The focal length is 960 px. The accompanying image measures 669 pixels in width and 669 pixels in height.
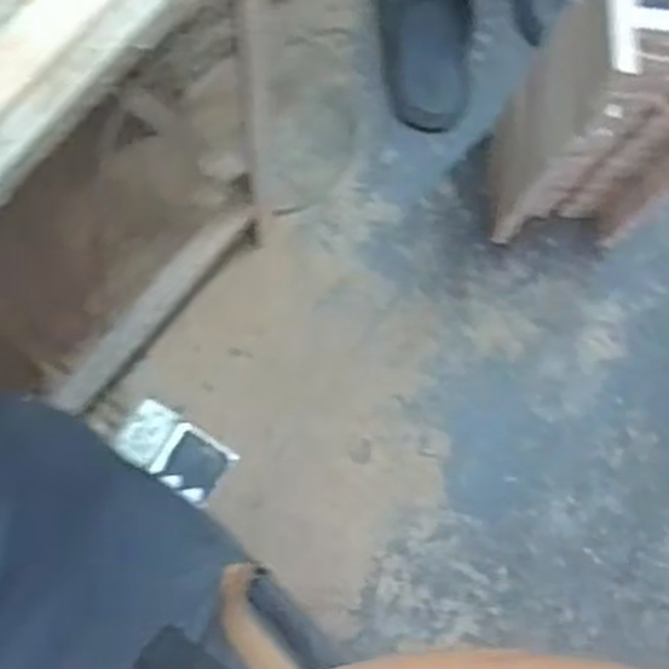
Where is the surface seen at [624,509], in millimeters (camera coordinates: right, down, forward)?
(361, 218, 1153)

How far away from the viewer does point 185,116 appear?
1.095m

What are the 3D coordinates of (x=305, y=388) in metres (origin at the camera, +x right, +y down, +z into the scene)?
(-0.034, 0.066, 1.151)

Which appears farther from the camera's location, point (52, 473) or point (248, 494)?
point (248, 494)

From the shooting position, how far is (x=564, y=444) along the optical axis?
45.89 inches

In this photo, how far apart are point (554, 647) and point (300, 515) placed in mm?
343

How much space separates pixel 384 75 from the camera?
122.1cm

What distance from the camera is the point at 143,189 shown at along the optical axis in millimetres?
1149

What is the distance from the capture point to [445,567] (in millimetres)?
1121

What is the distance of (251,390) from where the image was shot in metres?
1.143

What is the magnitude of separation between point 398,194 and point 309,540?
0.437 meters

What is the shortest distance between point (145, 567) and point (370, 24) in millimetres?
860

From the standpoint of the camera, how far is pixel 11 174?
500mm

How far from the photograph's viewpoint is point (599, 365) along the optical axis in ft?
3.884

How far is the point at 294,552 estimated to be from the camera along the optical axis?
44.41 inches

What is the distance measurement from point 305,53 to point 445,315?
367mm

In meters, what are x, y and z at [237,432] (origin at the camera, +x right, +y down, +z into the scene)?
(-0.112, 0.116, 1.130)

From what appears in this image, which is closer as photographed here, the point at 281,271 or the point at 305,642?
the point at 305,642

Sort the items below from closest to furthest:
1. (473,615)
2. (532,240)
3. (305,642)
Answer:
1. (305,642)
2. (473,615)
3. (532,240)

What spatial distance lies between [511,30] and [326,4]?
24.2 centimetres

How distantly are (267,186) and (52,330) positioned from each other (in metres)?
0.312

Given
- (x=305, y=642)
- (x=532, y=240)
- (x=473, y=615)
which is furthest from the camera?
(x=532, y=240)

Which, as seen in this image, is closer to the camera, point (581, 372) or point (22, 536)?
point (22, 536)
